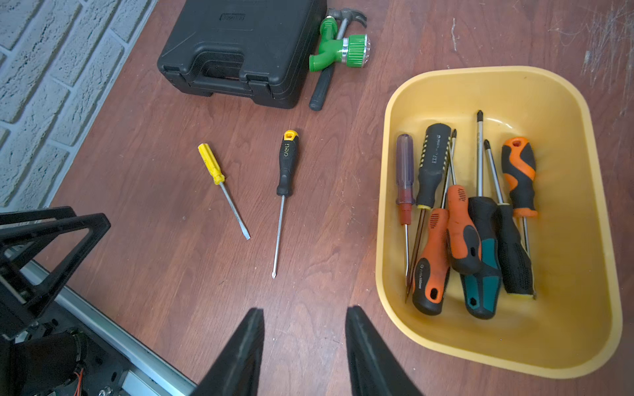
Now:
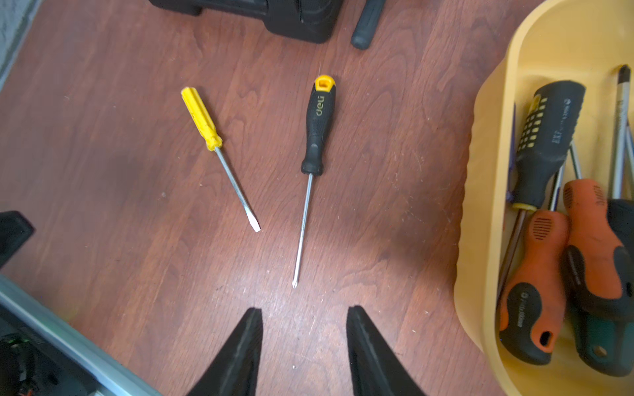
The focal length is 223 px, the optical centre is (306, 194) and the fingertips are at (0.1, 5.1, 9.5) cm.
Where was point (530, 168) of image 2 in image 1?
[423, 181]
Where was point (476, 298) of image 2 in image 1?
[381, 272]
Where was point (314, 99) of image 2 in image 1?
[283, 145]
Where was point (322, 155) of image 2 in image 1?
[290, 182]
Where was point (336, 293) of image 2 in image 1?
[304, 280]
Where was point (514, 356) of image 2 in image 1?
[420, 311]
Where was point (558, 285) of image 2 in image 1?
[441, 256]
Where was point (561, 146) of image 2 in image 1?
[437, 164]
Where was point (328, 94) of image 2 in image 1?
[291, 142]
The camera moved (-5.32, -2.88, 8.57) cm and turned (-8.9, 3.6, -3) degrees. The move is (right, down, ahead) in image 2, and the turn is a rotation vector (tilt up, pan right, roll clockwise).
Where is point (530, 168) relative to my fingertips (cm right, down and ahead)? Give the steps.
Match in image 1: (423, 181)
Lens distortion: small
With the camera's turn undone = (423, 181) rotated by (8.9, -3.6, 3) degrees = (409, 152)
Parallax in x = 409 - 530 = -121 px
Pixels from centre = 409 - 306 = 103 px
Depth = (focal length · move right - pixels from centre · move ahead) / parallax = (223 · (-5.32) - 103 · 8.57) / (-121) = (-1186.36 - 882.71) / (-121) = -2069.07 / (-121) = 17.1 cm
Right of the camera ≈ 17.3 cm
Down from the camera ≈ -1.9 cm
Offset = (right, down, depth) - fingertips = (17.3, -1.9, 17.1) - (0.1, 5.1, 9.5) = (17.2, -7.0, 7.6) cm
Between the fingers? no
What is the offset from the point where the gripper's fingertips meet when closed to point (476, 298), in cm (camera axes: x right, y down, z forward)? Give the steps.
Match in image 1: (381, 272)
Lens distortion: small
With the camera's turn undone = (381, 272) rotated by (8.9, -3.6, 3) degrees = (360, 237)
Parallax in x = 360 - 476 = -116 px
Pixels from centre = 360 - 306 = 54 px
Depth = (focal length · move right - pixels from centre · move ahead) / parallax = (223 · (-5.32) - 54 · 8.57) / (-116) = (-1186.36 - 462.78) / (-116) = -1649.14 / (-116) = 14.2 cm
Right of the camera ≈ 10.9 cm
Down from the camera ≈ 6.2 cm
Offset = (right, down, depth) - fingertips = (10.9, 6.2, 14.2) - (0.1, 5.1, 9.5) = (10.8, 1.1, 4.7) cm
Between the fingers? no
